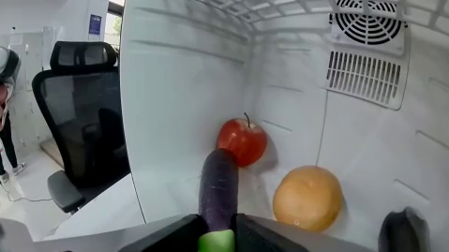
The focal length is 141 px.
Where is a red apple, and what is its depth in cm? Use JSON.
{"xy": [242, 139], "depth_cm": 20.4}
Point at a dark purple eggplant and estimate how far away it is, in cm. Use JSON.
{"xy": [219, 182], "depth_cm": 11.2}
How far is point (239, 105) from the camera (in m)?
0.251
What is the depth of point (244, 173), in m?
0.225
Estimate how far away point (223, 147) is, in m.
0.220
